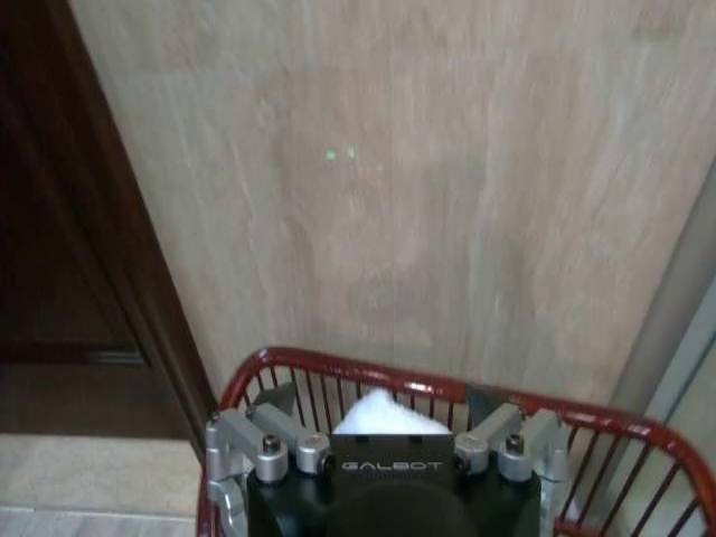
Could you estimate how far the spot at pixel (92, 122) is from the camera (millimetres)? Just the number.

266

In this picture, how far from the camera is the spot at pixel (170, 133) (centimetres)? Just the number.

26.4

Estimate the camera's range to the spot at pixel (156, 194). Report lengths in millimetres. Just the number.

288

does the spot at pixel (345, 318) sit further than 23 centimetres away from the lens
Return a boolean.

True

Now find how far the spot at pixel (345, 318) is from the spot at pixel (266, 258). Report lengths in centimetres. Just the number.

7.9

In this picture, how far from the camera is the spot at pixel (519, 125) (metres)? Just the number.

0.239

